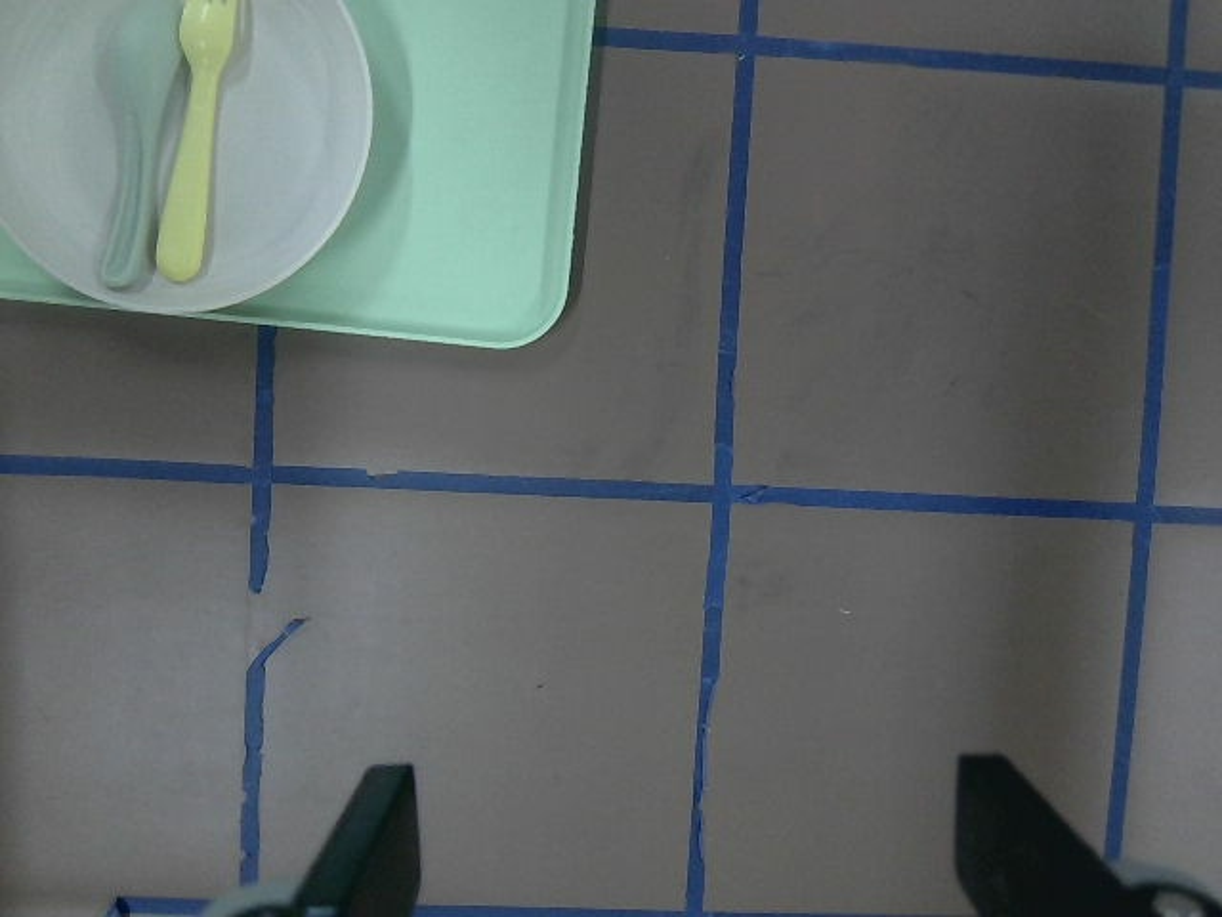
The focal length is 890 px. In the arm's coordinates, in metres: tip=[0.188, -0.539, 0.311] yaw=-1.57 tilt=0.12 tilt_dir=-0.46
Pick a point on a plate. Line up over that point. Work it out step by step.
Plate: at (294, 132)
Where the gripper would land: (612, 571)
Error right in the image: about -0.160 m
Error up in the image: about 0.232 m
Image right, in the arm's axes = (cos(yaw), sin(yaw)) = (cos(-1.57), sin(-1.57)) = (0.001, -1.000)
Image up, in the arm's axes = (-sin(yaw), cos(yaw)) = (1.000, 0.001)
Move = error right * image right + error up * image up = -0.160 * (0.001, -1.000) + 0.232 * (1.000, 0.001) = (0.232, 0.160) m
Goal = tip + move = (0.188, -0.539) + (0.232, 0.160) = (0.420, -0.379) m
Distance to move = sqrt(0.232^2 + 0.160^2) = 0.282 m
Lined up before the move (within 0.02 m)? 0.282 >= 0.02, so no
